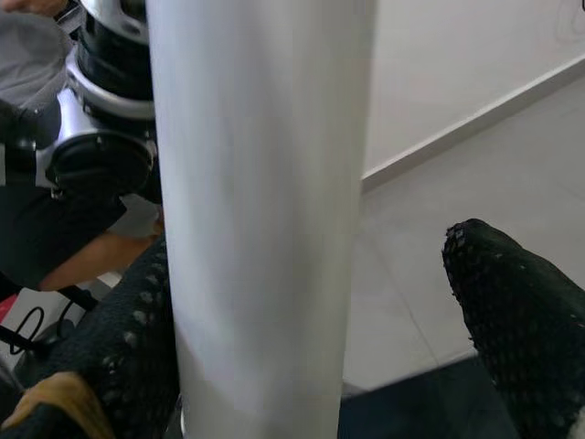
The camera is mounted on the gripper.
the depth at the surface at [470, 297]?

Around 8.3 centimetres

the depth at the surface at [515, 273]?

Around 7.2 centimetres

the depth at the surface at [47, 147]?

Around 21.4 centimetres

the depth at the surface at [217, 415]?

Around 6.6 centimetres

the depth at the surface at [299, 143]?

Around 5.8 centimetres

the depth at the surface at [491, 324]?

Around 7.5 centimetres

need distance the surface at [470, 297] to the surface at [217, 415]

Around 5.9 centimetres

